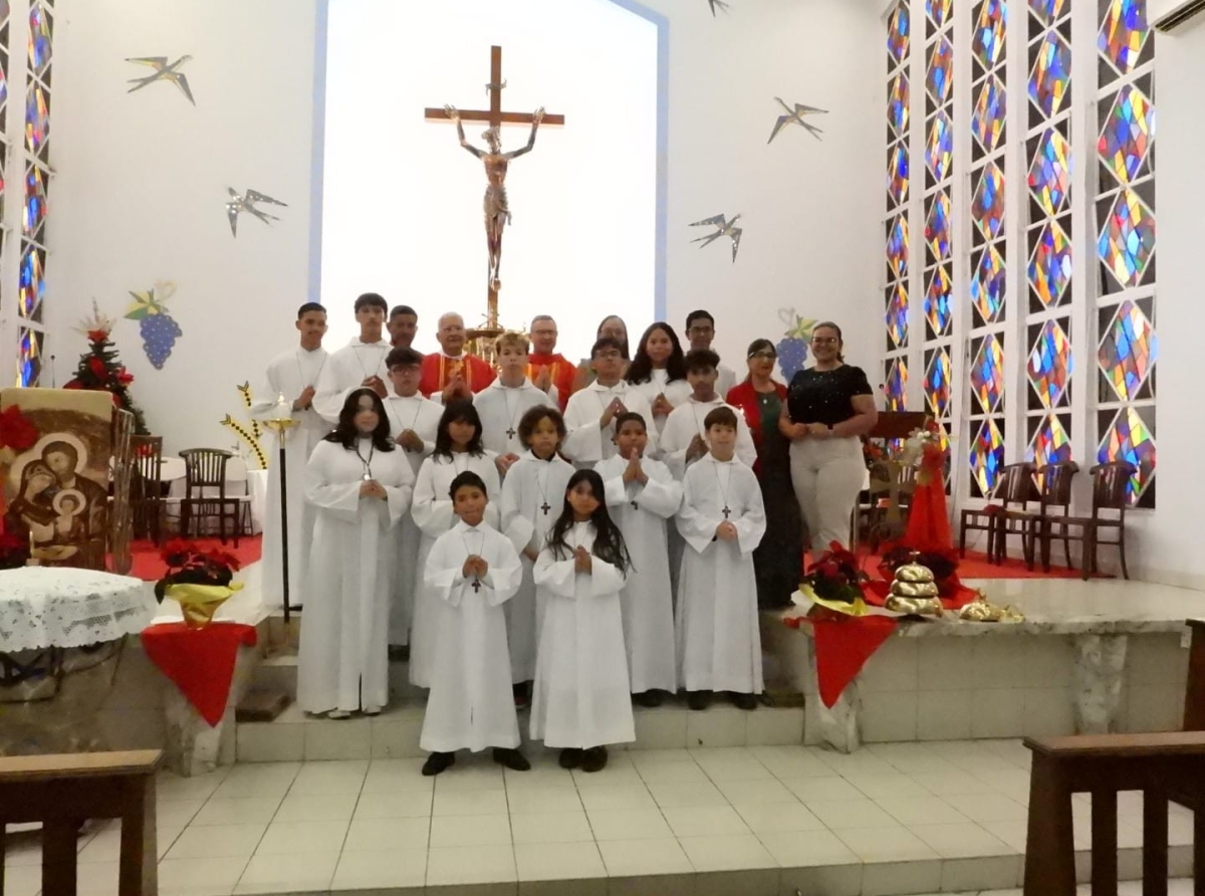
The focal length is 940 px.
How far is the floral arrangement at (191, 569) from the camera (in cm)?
421.9
